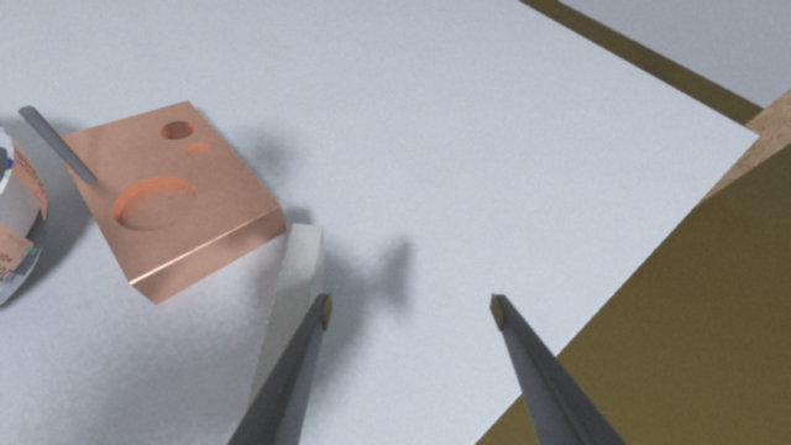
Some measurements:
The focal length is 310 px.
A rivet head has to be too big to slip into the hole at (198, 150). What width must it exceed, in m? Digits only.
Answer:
0.019
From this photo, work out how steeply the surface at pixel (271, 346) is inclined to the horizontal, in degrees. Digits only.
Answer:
0
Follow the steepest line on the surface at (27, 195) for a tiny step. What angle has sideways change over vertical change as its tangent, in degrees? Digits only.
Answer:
8
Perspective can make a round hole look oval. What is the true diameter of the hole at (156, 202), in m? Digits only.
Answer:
0.053
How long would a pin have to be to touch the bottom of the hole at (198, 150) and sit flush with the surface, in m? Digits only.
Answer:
0.004
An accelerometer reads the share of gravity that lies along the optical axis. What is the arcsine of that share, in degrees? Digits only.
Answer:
53
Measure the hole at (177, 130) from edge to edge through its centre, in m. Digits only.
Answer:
0.026
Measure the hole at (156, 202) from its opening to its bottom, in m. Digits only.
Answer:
0.008
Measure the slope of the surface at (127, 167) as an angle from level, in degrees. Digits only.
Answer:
0
